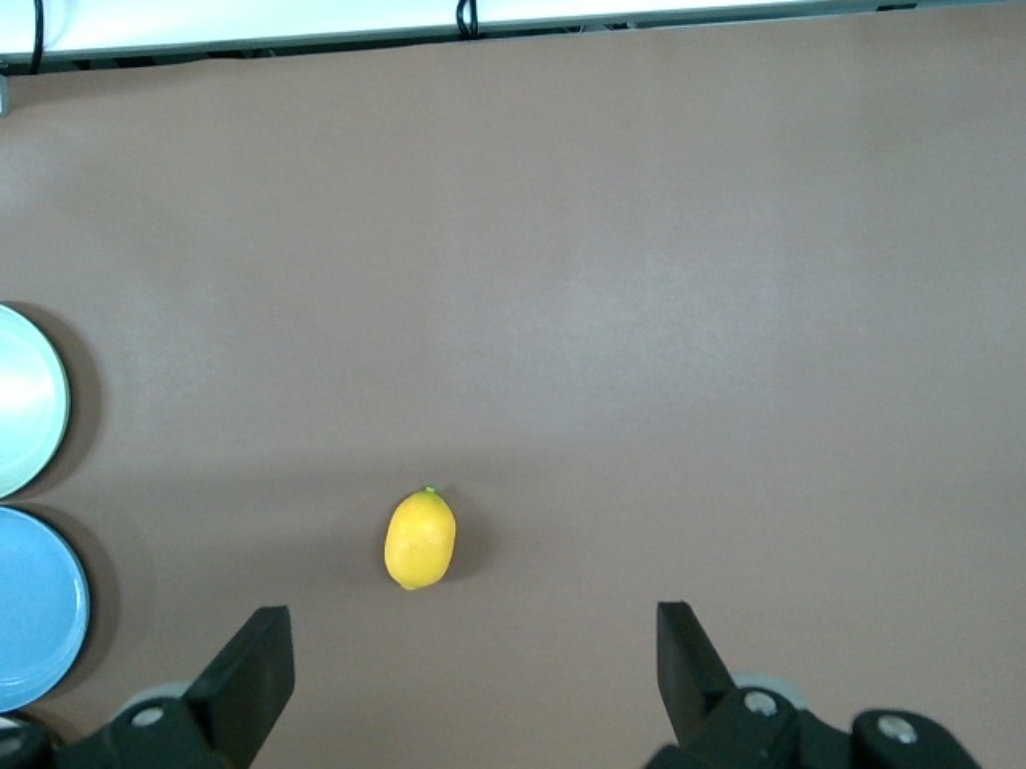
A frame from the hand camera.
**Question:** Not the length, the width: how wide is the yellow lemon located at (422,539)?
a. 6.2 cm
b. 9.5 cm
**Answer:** a

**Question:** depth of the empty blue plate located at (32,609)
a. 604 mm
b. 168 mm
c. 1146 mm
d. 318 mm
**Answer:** a

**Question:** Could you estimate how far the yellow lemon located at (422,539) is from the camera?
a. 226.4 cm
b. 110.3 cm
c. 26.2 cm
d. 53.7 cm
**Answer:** d

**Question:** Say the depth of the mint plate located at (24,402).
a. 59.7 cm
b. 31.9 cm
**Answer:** a

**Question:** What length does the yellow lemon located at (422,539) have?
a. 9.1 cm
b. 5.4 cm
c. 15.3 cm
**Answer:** a

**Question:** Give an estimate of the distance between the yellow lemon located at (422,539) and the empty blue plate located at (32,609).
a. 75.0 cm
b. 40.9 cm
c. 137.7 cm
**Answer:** b

